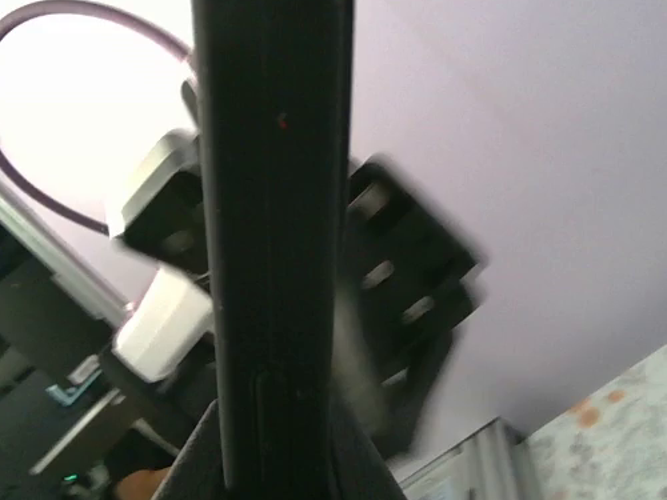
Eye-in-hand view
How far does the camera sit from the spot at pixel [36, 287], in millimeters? It's about 945 mm away.
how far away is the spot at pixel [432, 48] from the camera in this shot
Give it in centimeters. Maybe 68.2 cm.
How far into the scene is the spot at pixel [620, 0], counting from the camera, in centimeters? 64.3 cm.
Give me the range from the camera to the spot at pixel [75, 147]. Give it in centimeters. Somewhere near 78.7 cm.
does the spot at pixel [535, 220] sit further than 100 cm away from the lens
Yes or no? No
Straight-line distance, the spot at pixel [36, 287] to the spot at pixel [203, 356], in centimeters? 56.6 cm or so.
